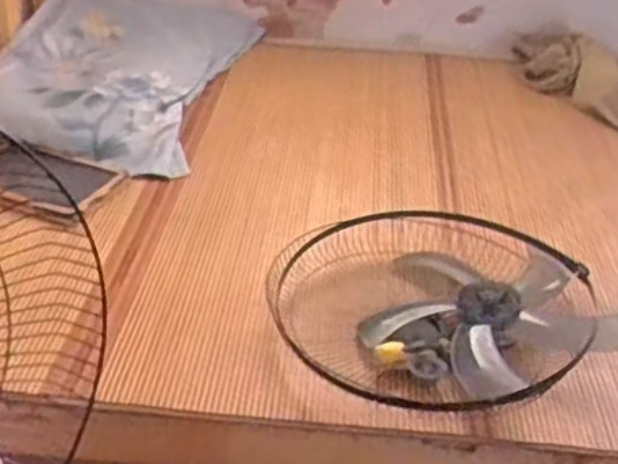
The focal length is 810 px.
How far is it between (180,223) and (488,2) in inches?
35.96

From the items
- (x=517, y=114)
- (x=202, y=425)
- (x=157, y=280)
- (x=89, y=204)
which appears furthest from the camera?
(x=517, y=114)

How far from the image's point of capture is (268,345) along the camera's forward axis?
100.5 centimetres

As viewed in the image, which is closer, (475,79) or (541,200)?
(541,200)

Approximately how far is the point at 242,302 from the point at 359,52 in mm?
939

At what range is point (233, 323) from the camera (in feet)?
3.395

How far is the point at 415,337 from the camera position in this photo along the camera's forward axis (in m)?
1.060

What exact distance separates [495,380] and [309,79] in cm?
91.3

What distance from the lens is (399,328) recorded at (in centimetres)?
107.7

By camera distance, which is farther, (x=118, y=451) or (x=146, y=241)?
(x=146, y=241)

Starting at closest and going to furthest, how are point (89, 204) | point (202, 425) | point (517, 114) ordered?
1. point (202, 425)
2. point (89, 204)
3. point (517, 114)

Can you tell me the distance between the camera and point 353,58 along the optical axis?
5.911ft

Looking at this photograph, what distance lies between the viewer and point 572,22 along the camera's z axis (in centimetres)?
162.1

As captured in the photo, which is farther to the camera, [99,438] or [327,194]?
[327,194]

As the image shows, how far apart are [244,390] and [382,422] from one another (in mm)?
173

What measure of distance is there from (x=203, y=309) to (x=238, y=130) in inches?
19.78

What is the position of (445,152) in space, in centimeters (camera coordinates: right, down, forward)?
(24.0, -14.0, 142.6)

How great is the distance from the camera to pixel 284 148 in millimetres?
1418

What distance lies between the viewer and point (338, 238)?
1.182 metres

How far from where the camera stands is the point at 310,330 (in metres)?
1.052

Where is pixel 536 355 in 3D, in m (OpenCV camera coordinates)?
(0.276, 0.150, 0.987)

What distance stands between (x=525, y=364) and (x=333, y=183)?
1.591 feet

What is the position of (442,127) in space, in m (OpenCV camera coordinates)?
(0.248, -0.193, 1.499)
